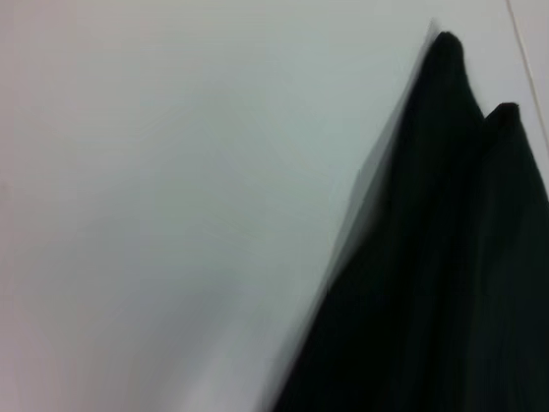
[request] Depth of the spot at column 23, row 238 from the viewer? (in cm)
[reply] 12.4 cm
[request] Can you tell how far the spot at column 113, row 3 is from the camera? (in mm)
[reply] 140 mm
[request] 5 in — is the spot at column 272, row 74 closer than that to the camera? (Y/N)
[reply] N
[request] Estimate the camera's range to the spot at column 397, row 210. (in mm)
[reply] 236 mm
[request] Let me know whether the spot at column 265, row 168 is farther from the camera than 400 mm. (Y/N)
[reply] N
